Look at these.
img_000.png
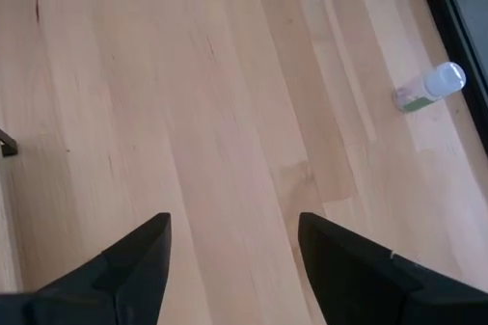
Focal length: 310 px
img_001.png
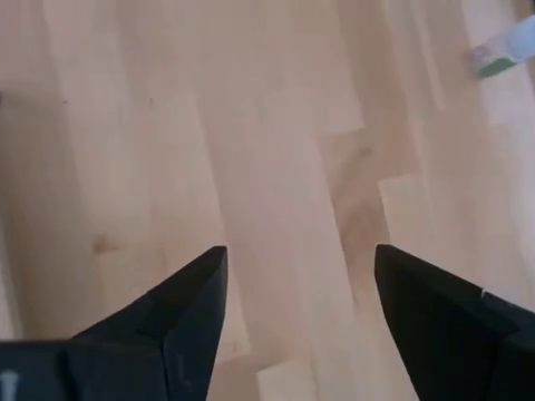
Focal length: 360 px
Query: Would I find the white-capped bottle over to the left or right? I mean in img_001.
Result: right
